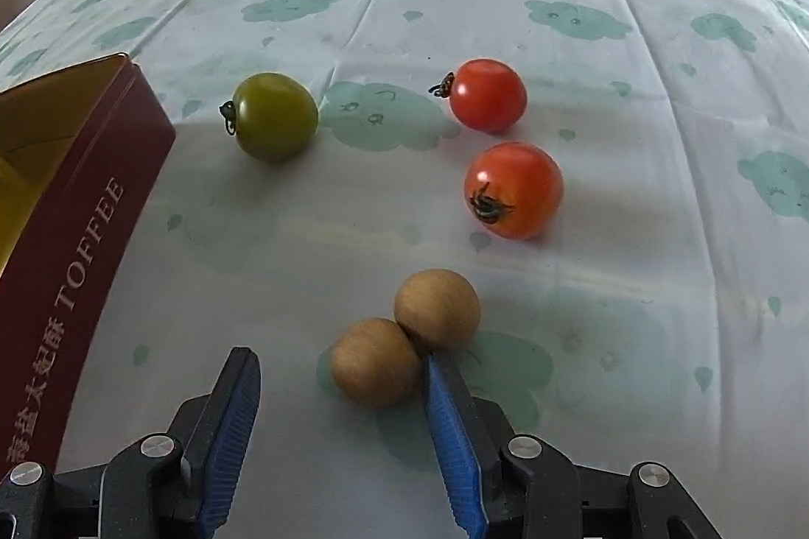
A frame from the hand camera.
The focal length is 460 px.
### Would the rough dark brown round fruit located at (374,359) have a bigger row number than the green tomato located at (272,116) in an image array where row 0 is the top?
yes

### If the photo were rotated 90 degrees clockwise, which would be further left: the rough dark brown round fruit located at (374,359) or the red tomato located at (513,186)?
the rough dark brown round fruit

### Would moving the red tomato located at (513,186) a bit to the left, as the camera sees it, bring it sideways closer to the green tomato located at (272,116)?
yes

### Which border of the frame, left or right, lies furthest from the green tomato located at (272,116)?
right

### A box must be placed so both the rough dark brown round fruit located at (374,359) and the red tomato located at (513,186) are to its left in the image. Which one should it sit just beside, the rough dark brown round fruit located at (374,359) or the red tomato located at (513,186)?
the red tomato

